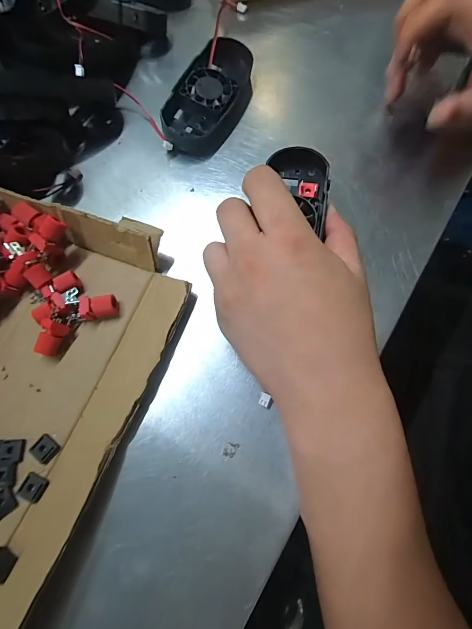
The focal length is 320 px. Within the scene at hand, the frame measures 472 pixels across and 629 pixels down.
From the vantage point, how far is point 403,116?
0.934ft

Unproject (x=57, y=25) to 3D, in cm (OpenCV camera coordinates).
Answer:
(-15.4, -24.9, 28.0)

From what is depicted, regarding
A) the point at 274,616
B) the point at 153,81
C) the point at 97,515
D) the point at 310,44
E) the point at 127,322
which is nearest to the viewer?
the point at 97,515

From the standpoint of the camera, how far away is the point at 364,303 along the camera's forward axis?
6.99 inches

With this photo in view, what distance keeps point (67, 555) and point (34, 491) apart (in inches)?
1.61

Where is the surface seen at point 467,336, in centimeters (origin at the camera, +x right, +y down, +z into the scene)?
(35.8, 3.5, 50.2)

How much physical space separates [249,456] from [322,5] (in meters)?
0.476

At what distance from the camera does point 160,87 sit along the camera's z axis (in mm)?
361

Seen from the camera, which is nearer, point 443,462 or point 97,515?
point 97,515

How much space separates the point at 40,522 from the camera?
0.610 ft

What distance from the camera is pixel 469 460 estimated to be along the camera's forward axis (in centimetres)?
41.0

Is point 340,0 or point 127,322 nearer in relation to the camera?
point 127,322

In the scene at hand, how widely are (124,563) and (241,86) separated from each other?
396 mm

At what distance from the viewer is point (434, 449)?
42.5cm

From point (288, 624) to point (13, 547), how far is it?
2.910 ft

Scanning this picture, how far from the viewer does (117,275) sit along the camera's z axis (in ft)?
0.799

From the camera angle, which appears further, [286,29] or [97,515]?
[286,29]

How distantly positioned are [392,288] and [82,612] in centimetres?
29.3

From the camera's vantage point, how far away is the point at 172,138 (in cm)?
27.3

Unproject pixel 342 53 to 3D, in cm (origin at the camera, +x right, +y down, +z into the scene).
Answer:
(10.3, -25.3, 31.5)

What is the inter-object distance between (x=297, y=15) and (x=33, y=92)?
0.270m

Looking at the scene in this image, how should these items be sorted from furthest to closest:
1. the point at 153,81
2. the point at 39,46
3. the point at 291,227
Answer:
the point at 153,81 > the point at 39,46 > the point at 291,227

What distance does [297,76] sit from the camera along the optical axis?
31.0 centimetres
